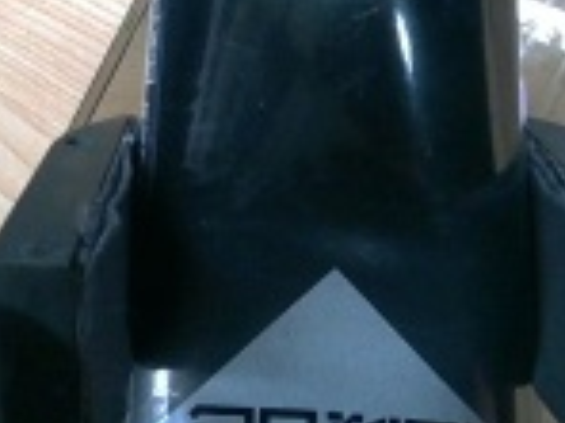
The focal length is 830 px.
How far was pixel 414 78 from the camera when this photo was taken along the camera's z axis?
82 mm

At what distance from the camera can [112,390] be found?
0.266ft

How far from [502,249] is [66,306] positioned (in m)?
0.044

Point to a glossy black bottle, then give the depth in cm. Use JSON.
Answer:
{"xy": [330, 36], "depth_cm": 8.2}

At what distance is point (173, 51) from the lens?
8.6cm

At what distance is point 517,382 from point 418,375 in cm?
1.2

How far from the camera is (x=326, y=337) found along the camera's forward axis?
0.083 meters

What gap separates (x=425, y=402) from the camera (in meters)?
0.082

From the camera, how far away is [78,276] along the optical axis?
0.070 metres

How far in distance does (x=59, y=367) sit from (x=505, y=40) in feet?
0.180

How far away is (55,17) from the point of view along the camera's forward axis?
263 mm

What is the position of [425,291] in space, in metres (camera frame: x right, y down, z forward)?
(0.014, 0.008, 0.084)

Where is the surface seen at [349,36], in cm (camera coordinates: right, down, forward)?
(0.7, -1.8, 8.2)

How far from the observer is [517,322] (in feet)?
0.286
